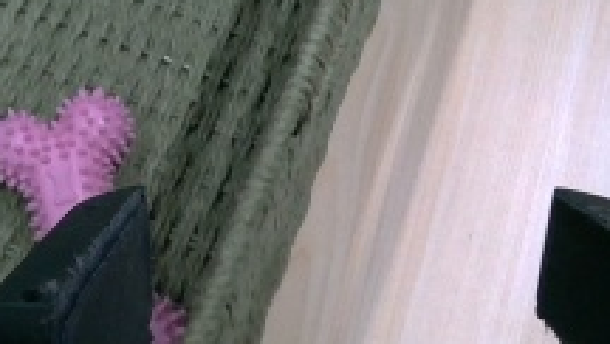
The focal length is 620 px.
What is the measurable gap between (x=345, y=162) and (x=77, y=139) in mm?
111

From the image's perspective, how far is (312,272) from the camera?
0.254 metres

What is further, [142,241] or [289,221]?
[289,221]

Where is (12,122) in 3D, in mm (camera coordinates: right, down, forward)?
(-112, -19, 233)

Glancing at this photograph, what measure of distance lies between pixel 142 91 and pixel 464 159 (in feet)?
0.479

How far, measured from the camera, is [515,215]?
0.877 ft

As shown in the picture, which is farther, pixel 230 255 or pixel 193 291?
pixel 193 291

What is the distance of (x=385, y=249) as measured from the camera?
0.259 m

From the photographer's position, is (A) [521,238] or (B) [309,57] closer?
(B) [309,57]

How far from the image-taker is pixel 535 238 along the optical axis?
26.5cm

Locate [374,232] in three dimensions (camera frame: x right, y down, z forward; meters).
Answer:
(0.029, 0.026, 0.261)

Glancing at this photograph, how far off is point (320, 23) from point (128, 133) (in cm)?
12.0

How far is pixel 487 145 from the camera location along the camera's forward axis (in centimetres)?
27.7

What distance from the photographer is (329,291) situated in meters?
0.252

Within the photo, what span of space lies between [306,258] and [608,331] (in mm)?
176

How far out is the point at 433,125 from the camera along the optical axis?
278mm

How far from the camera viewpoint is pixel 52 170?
0.229 metres
